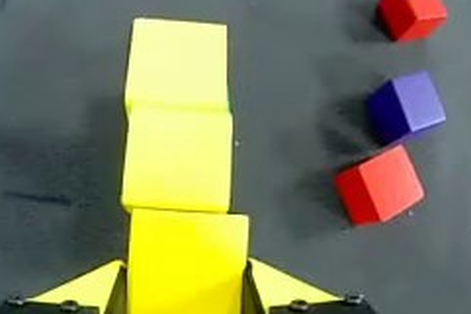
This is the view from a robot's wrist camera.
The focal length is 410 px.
[request] When the purple cube at x=405, y=106 is dragged toward the photo's centre, which side of it trails, right or left?
[reply] right
[request] Which side edge of the image does the purple cube at x=405, y=106 manage to be nearer to than the placed yellow cube at x=178, y=151, left or right?
[reply] right
[request] Towing the red cube at x=380, y=188 and the placed yellow cube at x=178, y=151 away from the lens together, is the red cube at x=380, y=188 the trailing one?
[reply] no
[request] With only the camera's flash lighting them and equally reflective surfaces, which should I tell someone will look dimmer, the purple cube at x=405, y=106 or the placed yellow cube at x=178, y=151?
[reply] the purple cube
[request] In 'from the camera, the placed yellow cube at x=178, y=151 is on the ___ of the red cube at x=380, y=188', which option is correct, left or right?
[reply] left
